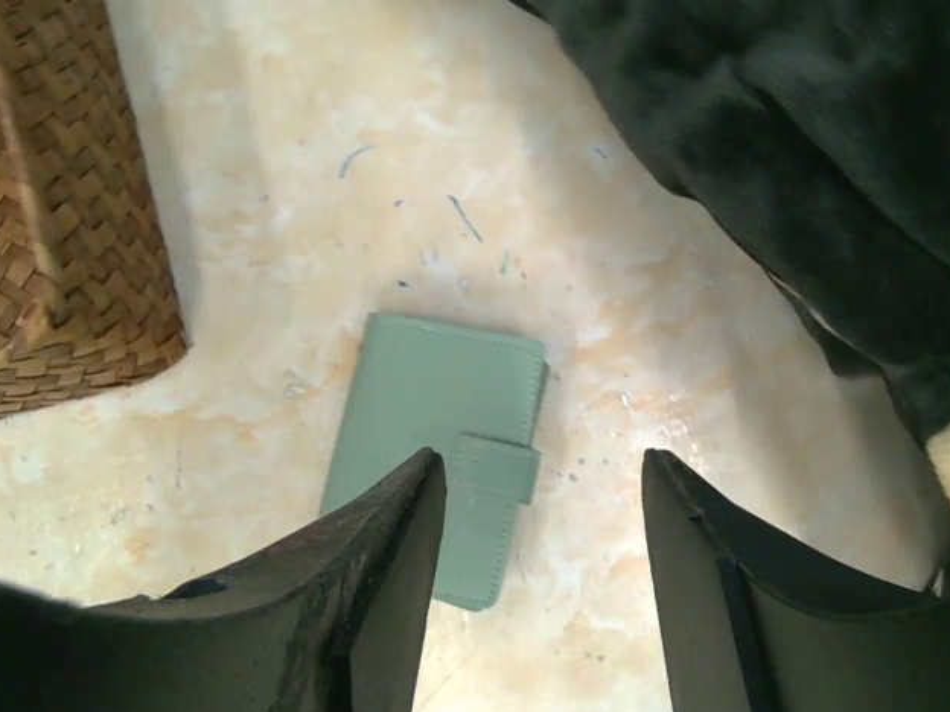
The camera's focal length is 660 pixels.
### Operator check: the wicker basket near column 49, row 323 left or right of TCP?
Going by the photo, left.

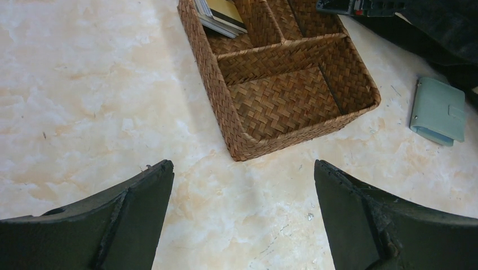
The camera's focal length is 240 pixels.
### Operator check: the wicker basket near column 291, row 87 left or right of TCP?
Going by the photo, right.

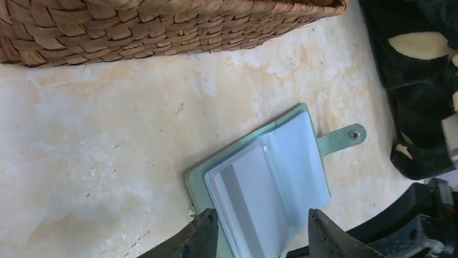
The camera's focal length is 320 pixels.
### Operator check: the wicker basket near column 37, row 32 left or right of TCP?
Going by the photo, left.

